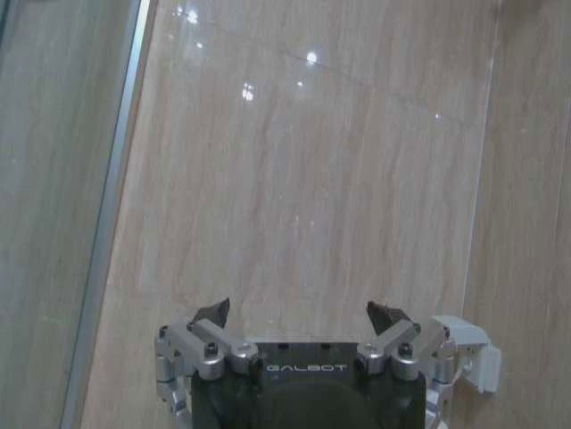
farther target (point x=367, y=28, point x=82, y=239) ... point x=367, y=28
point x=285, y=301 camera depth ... 82 centimetres
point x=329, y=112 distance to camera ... 86 centimetres
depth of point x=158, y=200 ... 77 centimetres
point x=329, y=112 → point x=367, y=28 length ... 24 centimetres
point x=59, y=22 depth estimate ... 71 centimetres
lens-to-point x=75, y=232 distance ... 68 centimetres
